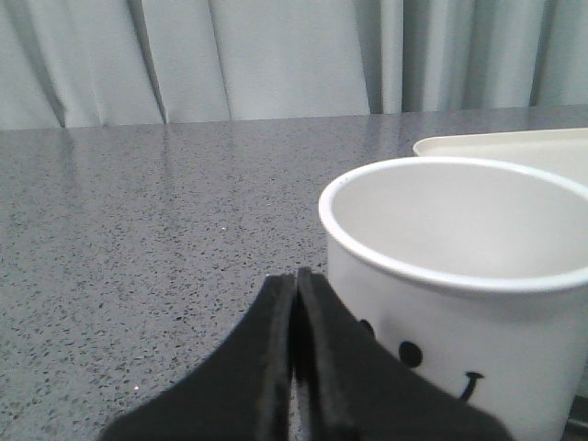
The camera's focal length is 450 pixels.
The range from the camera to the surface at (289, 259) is 11.0 in.
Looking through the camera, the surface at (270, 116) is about 23.4 in away.
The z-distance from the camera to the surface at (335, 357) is 3.0 in.
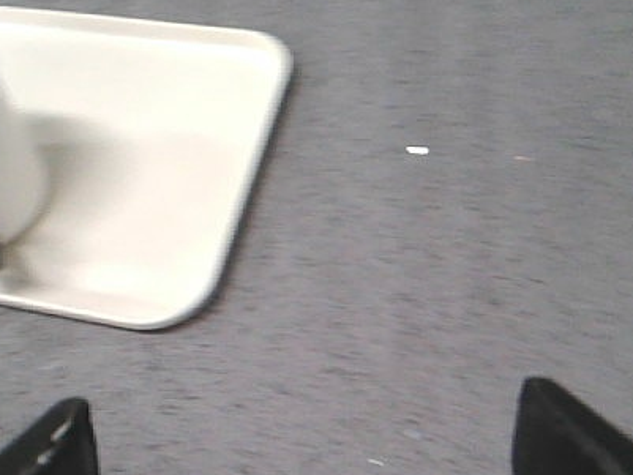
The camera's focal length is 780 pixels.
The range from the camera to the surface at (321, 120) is 18.0 in.
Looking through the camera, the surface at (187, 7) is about 21.0 in away.
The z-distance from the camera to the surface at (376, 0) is 20.6 in.
